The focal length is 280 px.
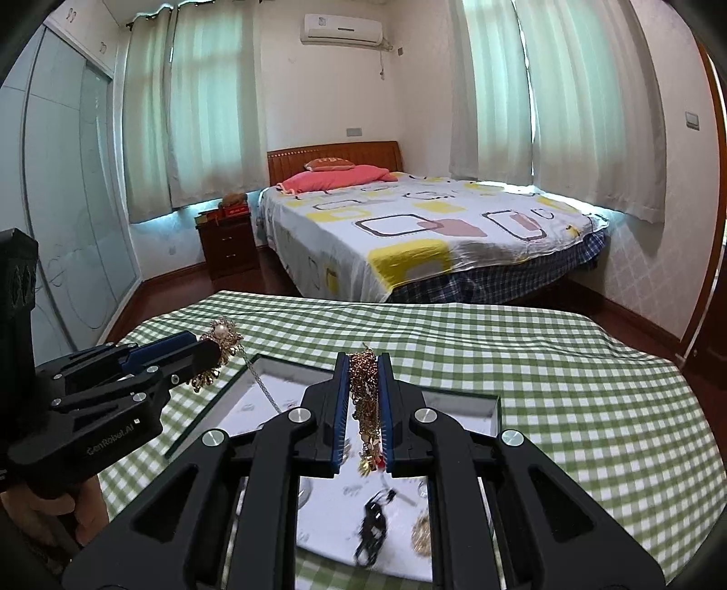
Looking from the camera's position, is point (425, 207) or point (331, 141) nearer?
point (425, 207)

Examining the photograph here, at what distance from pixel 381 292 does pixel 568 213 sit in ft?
3.896

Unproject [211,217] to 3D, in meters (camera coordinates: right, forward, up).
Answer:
(-1.208, 1.938, 0.603)

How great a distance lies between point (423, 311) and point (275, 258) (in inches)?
82.01

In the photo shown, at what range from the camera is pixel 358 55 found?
2.158 meters

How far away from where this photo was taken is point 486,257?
74.6cm

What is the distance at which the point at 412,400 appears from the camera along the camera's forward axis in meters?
0.084

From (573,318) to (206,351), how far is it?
61.2 centimetres

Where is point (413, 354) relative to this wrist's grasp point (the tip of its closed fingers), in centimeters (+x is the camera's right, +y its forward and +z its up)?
(7.2, 27.2, -5.3)

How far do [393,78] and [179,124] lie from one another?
86.51 inches

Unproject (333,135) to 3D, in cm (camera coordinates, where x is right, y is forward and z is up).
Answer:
(-29.9, 244.2, 155.2)

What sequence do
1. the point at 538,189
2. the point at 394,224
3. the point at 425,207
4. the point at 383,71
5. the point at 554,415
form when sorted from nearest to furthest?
the point at 554,415 → the point at 394,224 → the point at 425,207 → the point at 538,189 → the point at 383,71

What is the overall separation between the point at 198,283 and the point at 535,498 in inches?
96.80

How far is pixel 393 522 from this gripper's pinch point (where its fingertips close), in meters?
0.189

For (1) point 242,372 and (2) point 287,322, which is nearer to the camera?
(1) point 242,372

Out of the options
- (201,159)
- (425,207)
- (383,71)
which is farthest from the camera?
(383,71)

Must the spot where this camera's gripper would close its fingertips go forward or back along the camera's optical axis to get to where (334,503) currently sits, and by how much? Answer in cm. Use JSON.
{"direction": "forward", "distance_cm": 8.6}

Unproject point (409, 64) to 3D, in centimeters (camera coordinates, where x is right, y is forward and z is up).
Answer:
(45.8, 207.2, 227.9)

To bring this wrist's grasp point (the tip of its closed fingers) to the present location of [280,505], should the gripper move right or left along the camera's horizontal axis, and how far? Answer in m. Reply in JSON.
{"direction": "left", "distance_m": 0.018}

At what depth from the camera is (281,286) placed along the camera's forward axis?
187.6cm

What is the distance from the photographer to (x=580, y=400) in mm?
276

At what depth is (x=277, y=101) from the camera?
6.837 ft

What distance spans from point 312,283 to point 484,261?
0.632 meters

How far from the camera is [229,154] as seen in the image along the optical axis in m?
2.026

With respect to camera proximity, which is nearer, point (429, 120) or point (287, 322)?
point (287, 322)

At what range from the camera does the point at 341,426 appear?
74mm

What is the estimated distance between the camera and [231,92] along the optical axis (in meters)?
1.794
